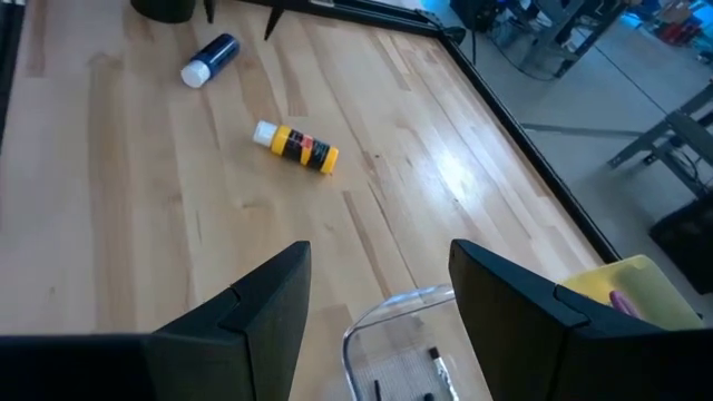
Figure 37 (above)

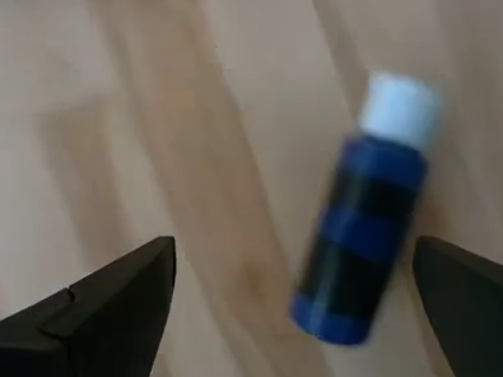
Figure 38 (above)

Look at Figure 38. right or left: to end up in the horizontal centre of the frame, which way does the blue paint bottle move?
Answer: left
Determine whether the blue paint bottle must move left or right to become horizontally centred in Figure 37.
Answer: right
